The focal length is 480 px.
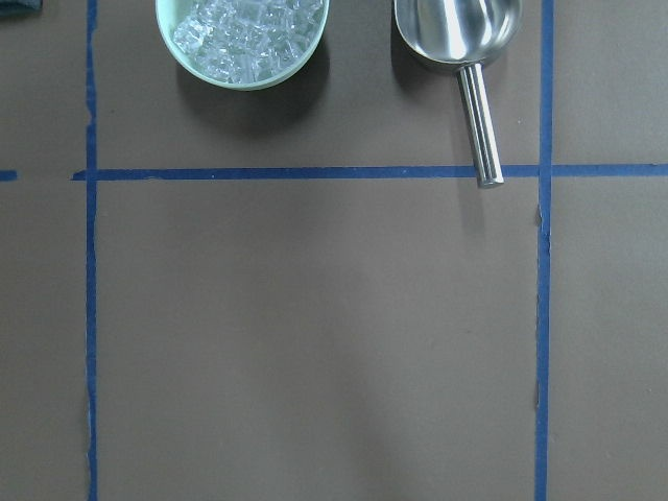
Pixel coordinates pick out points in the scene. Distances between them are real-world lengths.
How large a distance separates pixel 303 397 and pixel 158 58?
0.328 meters

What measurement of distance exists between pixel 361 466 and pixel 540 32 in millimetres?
403

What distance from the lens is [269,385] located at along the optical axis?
430 mm

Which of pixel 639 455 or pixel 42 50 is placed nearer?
pixel 639 455

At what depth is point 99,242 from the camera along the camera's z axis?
43.8 centimetres

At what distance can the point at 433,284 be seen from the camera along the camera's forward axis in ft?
1.369

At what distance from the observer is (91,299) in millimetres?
440

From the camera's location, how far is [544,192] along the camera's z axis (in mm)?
409

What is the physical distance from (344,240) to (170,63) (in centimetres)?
22.2

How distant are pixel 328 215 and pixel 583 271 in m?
0.222

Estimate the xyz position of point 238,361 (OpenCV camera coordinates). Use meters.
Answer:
(-0.086, 0.101, 0.431)

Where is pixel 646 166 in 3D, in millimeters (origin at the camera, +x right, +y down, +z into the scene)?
(260, -69, 402)

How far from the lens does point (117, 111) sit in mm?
434

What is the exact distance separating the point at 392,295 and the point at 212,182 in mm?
189

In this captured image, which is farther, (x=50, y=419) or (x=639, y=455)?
(x=50, y=419)

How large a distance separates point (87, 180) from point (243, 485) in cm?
31.0

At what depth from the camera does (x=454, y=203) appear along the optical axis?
415 millimetres

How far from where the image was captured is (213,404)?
1.423ft

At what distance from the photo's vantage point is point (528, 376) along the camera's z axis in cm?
41.3

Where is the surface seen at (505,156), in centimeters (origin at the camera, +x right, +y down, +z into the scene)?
(14.5, -7.9, 41.1)

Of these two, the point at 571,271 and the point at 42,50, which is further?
the point at 42,50
